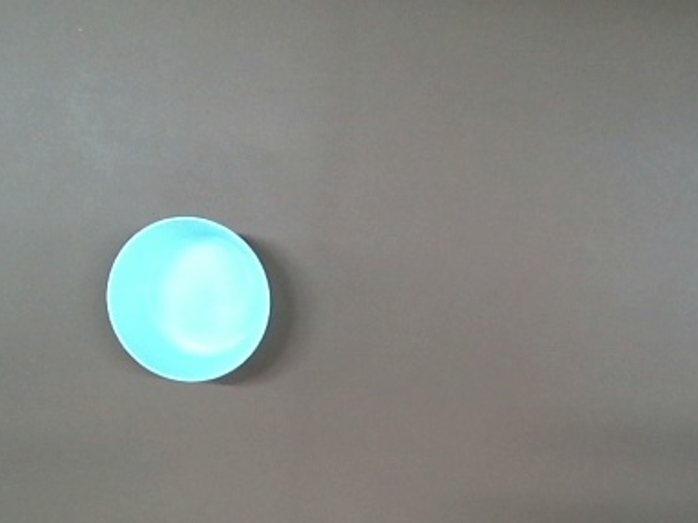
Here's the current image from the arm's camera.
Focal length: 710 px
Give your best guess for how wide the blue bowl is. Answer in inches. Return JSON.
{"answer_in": 5}
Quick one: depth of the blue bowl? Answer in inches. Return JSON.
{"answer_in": 22}
